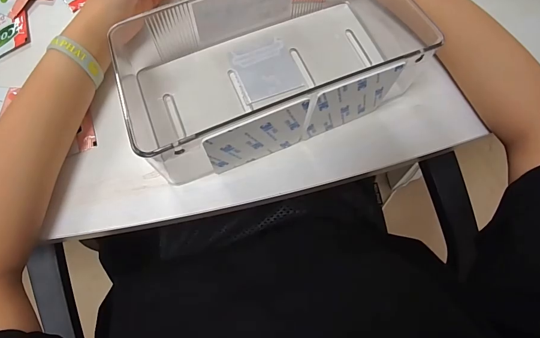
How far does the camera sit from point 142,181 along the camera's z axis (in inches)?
10.46

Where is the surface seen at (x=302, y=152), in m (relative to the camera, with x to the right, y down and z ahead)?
(0.025, -0.012, 0.276)

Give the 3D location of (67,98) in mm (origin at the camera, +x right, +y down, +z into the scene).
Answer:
(-146, -49, 234)

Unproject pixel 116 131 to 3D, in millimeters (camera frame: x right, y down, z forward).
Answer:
(-121, -28, 274)

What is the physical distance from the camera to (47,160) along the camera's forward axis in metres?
0.224

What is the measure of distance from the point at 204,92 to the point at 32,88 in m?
0.133

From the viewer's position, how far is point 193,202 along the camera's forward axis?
0.865 feet

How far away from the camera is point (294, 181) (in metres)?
0.270

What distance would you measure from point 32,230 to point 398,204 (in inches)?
37.73

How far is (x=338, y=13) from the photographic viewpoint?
31.0cm

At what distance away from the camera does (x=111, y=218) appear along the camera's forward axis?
0.255 m

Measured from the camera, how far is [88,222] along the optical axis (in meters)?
0.252

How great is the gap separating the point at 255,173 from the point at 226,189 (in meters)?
0.024

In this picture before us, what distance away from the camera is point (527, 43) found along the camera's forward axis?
1.037 feet

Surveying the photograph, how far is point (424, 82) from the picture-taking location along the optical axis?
29.5cm
